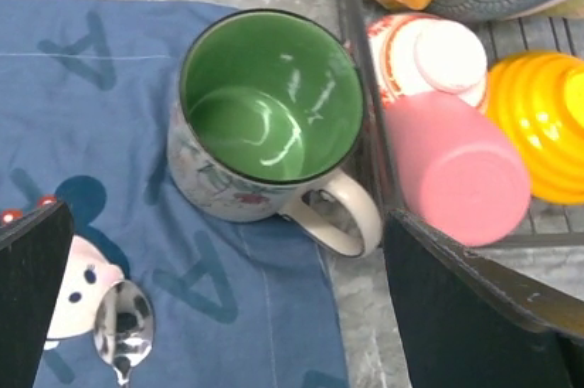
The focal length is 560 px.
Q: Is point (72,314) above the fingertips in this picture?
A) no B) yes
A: A)
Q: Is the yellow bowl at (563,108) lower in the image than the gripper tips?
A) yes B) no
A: B)
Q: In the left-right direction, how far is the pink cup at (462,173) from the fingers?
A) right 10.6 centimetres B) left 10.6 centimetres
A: A)
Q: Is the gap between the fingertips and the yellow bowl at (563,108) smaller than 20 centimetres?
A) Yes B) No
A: B)
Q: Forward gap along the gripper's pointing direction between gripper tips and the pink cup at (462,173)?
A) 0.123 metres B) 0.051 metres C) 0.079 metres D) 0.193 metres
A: C)
